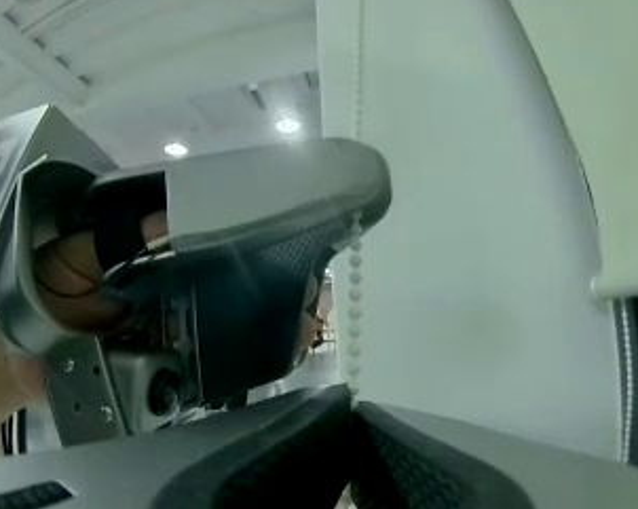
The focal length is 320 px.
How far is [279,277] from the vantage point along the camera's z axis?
0.463 ft

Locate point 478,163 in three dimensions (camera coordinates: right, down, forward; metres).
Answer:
(0.142, -0.082, 0.257)

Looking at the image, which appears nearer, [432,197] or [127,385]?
[127,385]

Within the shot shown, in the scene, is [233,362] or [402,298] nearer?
[233,362]

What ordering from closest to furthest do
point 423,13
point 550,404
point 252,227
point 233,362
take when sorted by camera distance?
point 252,227
point 233,362
point 550,404
point 423,13

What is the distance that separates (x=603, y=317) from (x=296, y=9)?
1.904 m

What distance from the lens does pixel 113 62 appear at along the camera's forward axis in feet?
5.563

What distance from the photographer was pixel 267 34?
1.605m

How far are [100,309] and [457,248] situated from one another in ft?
0.803

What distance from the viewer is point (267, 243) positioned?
4.44 inches

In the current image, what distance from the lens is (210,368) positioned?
0.140m

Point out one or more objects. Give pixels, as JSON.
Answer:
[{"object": "chain", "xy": [358, 303]}]

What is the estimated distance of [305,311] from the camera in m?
0.148

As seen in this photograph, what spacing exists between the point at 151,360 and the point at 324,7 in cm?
39.9

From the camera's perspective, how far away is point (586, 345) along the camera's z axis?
0.214 metres

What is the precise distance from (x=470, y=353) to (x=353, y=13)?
37.7cm

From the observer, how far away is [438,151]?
267mm

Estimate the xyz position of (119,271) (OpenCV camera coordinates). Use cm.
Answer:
(-7.4, 0.7, 11.0)
